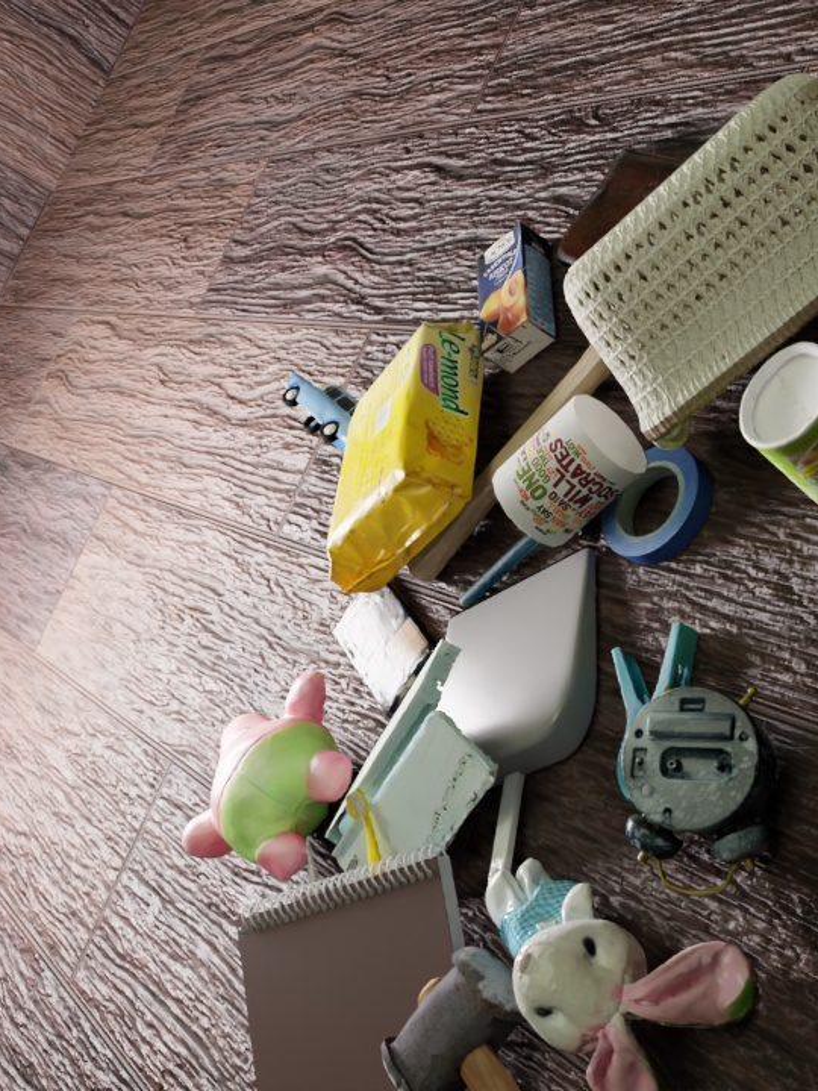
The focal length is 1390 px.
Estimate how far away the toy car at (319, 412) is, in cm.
139.0
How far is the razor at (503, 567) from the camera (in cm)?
111.7
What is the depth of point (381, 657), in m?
1.204
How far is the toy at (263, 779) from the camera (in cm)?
120.6
